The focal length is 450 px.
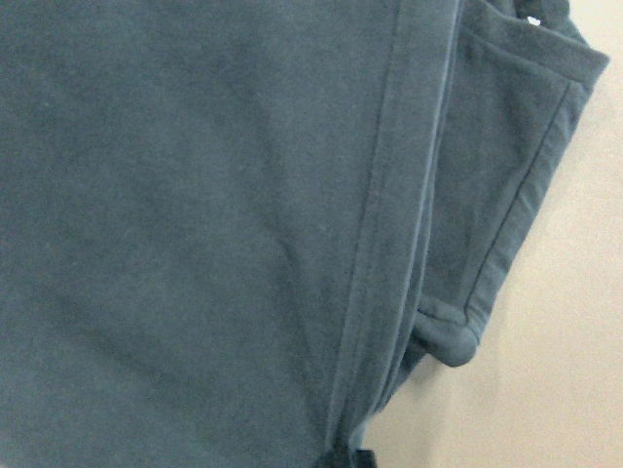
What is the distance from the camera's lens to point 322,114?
0.561 feet

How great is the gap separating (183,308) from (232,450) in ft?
0.168

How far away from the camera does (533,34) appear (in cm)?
19.2

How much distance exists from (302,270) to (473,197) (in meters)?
0.079

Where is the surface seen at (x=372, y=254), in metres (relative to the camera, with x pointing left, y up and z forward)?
(-0.021, -0.008, 0.162)

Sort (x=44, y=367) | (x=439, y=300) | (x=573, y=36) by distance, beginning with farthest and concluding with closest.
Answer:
(x=573, y=36) > (x=439, y=300) > (x=44, y=367)

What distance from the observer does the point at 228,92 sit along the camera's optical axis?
17.1 centimetres

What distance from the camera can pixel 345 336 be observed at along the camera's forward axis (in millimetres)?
159

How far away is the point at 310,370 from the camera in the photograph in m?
0.159

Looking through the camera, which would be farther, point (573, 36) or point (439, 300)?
point (573, 36)

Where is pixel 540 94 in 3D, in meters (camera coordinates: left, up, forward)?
(-0.096, 0.058, 0.190)

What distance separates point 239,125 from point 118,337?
0.286 feet

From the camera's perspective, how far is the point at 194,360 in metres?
0.156

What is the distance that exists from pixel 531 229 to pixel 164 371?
0.159 m

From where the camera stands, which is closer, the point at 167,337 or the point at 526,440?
the point at 167,337

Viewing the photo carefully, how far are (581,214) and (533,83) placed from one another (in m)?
0.062

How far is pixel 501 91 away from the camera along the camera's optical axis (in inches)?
7.58

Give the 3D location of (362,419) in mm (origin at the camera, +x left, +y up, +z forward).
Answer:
(-17, -65, 156)

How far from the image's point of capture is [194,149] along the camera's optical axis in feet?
0.546

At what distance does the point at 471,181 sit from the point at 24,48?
0.178 meters

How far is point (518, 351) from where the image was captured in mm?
188

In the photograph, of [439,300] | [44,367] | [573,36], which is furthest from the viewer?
[573,36]

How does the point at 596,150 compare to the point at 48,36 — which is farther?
the point at 596,150
